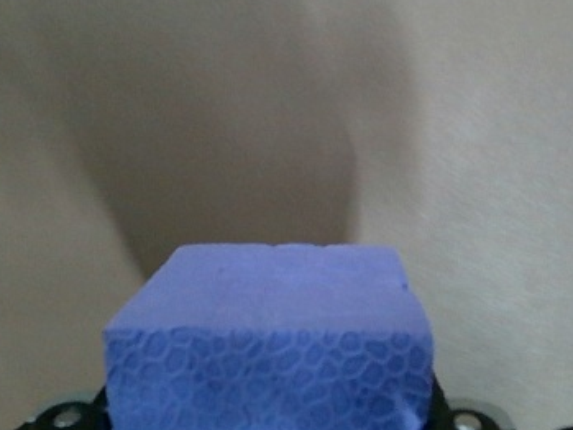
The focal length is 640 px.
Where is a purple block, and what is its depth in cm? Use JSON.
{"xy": [271, 366], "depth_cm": 11.0}
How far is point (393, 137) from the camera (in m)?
0.191
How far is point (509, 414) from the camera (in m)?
0.216
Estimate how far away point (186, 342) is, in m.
0.110
